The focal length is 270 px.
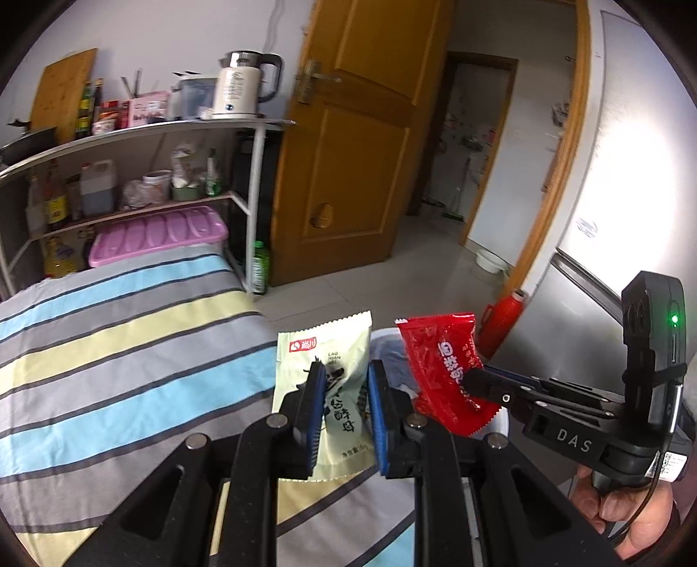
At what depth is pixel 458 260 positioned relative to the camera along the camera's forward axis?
205.5 centimetres

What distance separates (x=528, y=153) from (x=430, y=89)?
4.019 ft

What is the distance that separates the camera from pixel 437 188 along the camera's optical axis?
9.805 feet

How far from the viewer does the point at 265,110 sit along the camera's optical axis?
96.2 centimetres

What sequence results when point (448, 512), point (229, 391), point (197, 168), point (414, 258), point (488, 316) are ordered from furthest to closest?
point (414, 258) > point (488, 316) > point (197, 168) > point (229, 391) > point (448, 512)

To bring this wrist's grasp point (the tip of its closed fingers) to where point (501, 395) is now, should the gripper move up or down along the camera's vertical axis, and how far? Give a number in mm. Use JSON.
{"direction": "down", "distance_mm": 25}

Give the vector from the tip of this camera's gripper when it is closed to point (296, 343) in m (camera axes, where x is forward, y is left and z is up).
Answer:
(0.023, 0.028, 0.009)

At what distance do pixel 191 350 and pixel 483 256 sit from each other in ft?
7.48

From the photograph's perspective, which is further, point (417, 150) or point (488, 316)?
point (417, 150)

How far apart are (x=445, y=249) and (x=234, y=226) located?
1.75 metres

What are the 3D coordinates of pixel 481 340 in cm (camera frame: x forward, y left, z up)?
(108.3, -61.4, -18.7)

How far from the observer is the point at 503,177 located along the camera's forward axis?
185.9 centimetres

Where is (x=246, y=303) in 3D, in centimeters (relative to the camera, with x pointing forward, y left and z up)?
(30.8, 11.8, -0.6)

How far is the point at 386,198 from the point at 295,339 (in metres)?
1.34

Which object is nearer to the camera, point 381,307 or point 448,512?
point 448,512

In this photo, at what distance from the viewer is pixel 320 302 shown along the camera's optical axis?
1.21m

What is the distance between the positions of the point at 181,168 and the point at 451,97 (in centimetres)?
296.8

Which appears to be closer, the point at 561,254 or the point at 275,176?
the point at 561,254

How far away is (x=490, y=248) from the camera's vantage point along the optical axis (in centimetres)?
218.9

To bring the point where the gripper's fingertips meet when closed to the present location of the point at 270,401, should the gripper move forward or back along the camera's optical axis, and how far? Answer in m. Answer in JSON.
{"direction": "forward", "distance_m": 0.081}

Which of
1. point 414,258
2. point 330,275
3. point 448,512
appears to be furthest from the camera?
point 414,258

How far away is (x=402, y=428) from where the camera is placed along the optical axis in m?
0.08

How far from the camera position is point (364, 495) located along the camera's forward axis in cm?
15.9

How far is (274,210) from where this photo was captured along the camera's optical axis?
1.01 metres

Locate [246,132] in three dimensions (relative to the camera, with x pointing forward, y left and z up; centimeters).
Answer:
(101.2, 45.9, 77.6)

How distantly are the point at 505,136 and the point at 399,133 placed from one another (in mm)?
1386

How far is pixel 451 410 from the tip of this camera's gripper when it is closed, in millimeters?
81
